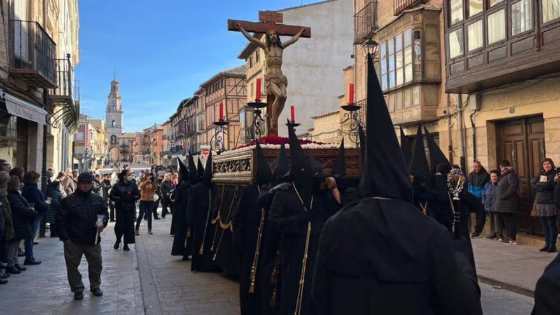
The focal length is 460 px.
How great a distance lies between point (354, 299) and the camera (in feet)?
7.84

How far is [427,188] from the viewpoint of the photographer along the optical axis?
5.44m

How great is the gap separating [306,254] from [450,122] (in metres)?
11.7

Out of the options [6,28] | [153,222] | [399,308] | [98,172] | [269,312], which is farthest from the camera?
[98,172]

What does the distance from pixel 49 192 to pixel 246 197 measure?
25.2ft

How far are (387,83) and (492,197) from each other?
269 inches

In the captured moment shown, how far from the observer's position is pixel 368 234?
92.3 inches

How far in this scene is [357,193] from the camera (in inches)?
174

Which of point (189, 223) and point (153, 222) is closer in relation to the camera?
point (189, 223)

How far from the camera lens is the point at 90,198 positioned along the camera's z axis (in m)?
6.78

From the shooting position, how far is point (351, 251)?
2379 millimetres

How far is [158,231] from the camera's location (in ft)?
48.8

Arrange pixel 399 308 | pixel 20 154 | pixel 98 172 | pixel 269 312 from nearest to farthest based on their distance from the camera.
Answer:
pixel 399 308 < pixel 269 312 < pixel 20 154 < pixel 98 172

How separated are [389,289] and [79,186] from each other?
5.59 meters

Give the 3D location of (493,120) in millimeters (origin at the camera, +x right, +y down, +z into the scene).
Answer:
(6110, -1056, 13047)

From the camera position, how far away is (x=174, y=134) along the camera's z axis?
77.4m

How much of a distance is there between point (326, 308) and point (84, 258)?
895cm

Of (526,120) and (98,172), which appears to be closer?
(526,120)

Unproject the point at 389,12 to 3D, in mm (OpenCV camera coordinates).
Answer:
(4315, -5704, 17922)

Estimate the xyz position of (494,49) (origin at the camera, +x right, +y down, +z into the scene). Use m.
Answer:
(5.61, -2.81, 11.91)

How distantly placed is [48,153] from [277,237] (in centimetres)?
1599

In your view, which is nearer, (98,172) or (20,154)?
(20,154)

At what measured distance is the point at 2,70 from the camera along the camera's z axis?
10.4 m
